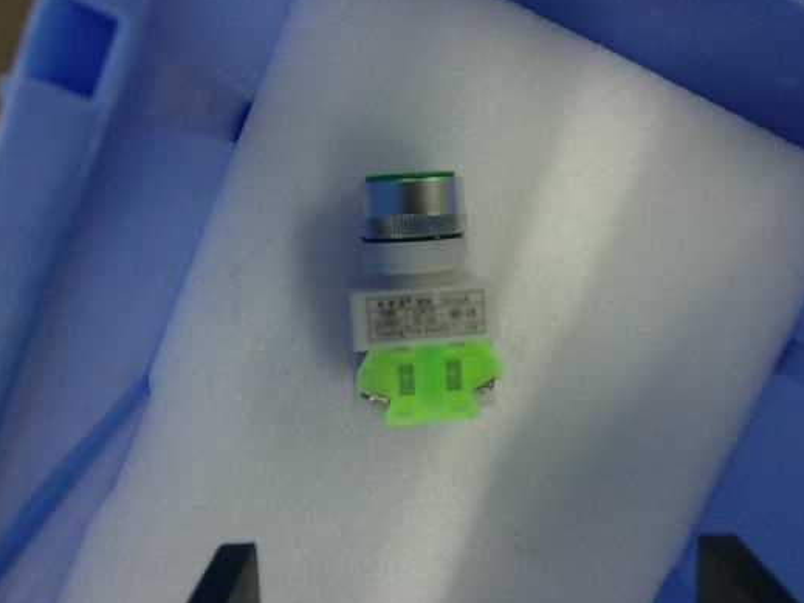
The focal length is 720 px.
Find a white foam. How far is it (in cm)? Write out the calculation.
Position in the image: (651, 234)
Opposite edges: (187, 287), (703, 497)
Apparent size = √((703 - 187)² + (497 - 287)²) = 557 px
Actual size ≈ 19.4 cm
Distance = focal length · actual size / apparent size = 720 · 19.4 / 557 = 25.1 cm
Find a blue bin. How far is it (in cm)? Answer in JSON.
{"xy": [778, 24], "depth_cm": 18.6}
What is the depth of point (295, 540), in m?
0.242
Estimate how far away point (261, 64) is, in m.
0.202
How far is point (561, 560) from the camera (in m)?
0.257
